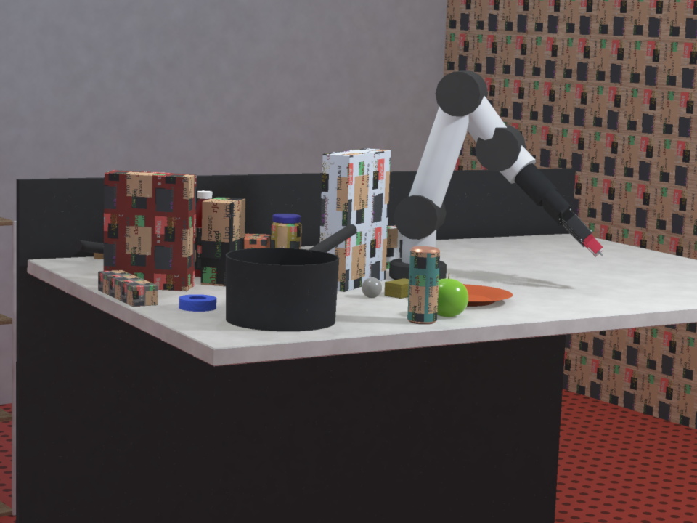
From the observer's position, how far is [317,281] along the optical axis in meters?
2.554

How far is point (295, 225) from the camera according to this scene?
324.8 centimetres

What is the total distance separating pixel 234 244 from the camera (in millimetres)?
2971

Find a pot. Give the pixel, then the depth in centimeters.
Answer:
(284,286), 253.2 centimeters

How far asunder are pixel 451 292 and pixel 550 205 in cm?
43.4

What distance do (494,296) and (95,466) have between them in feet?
3.447

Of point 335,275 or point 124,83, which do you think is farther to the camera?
point 124,83

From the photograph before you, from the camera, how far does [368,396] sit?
12.204 feet

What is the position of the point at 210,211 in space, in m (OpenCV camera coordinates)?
(-0.273, -0.098, 2.942)

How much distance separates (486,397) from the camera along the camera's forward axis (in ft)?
12.816

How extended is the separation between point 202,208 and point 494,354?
1150 mm

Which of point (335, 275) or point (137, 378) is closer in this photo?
point (335, 275)

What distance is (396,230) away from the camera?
3.241 metres

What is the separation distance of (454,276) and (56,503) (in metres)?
1.028

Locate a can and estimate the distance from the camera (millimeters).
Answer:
(423, 285), 2637 millimeters

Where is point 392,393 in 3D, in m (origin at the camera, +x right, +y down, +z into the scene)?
(0.111, 0.332, 3.755)

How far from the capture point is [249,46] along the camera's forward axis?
6.030m

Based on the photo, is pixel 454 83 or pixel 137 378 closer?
pixel 454 83

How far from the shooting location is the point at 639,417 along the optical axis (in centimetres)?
576.7
